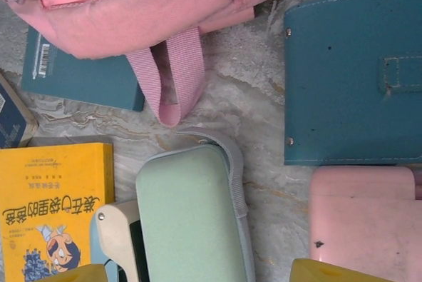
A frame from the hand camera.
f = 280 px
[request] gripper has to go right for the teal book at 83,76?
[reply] Nope.
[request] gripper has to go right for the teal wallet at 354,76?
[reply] Yep.
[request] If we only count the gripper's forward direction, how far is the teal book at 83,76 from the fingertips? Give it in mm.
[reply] 201 mm.
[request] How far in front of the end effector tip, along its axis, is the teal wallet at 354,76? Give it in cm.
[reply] 10.5 cm.
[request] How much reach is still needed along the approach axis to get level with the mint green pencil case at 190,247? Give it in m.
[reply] 0.072 m.
